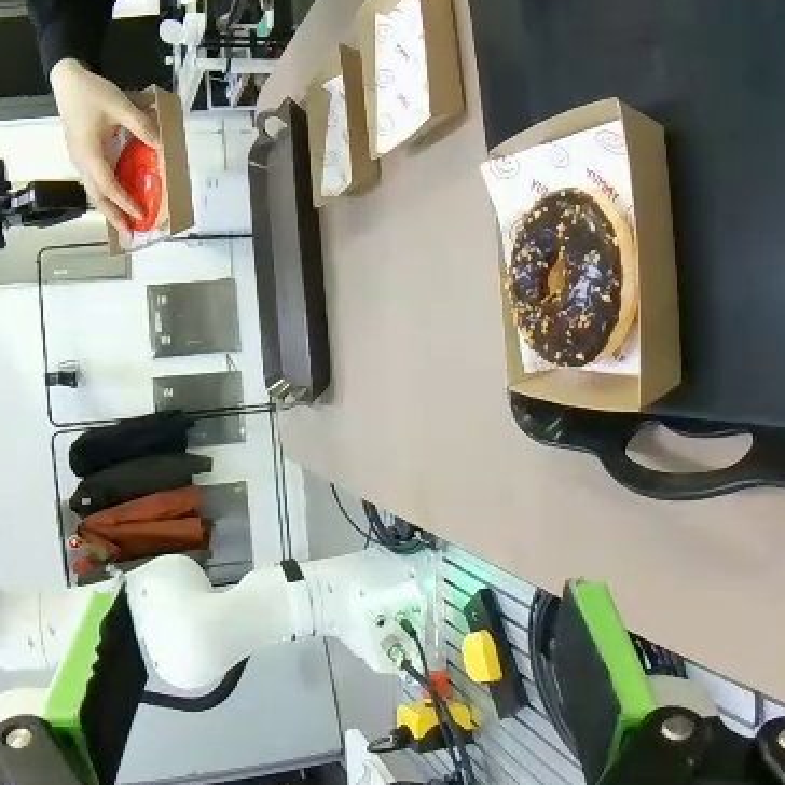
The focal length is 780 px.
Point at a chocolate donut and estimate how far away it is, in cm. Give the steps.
Location: (574, 292)
Edge pixels: (571, 188), (571, 365)
Apparent span = 365 - 188 = 177 px
Actual span ≈ 9.1 cm
Distance = focal length * actual span / apparent span = 780 * 9.1 / 177 = 40.1 cm
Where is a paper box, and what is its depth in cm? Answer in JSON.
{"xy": [343, 169], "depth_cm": 78.0}
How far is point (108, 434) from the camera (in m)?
3.940
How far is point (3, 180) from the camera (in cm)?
71.8
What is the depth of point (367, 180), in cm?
73.1
